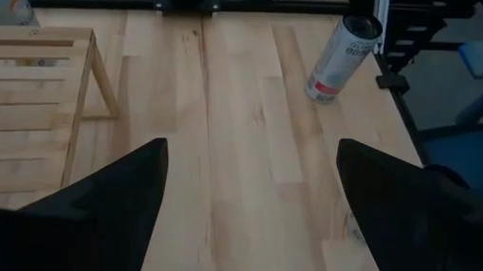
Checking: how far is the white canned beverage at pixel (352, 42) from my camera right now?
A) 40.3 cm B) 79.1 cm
A
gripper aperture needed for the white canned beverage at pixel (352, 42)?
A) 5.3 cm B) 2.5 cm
A
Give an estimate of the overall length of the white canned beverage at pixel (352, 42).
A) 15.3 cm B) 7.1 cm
A
